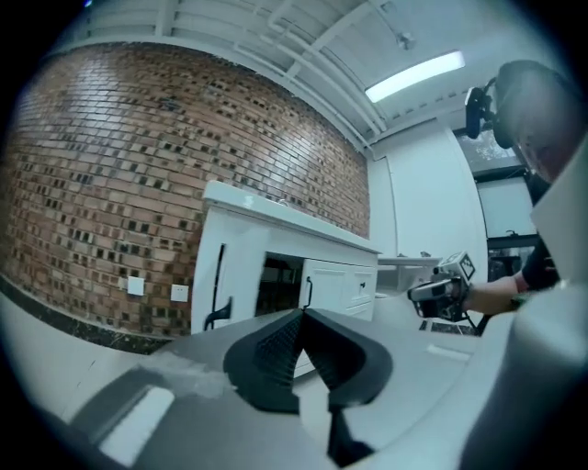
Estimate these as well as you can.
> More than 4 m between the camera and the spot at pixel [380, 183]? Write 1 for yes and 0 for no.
0
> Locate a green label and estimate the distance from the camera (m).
can't see any green label
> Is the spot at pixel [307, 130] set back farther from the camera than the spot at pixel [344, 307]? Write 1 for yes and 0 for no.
1
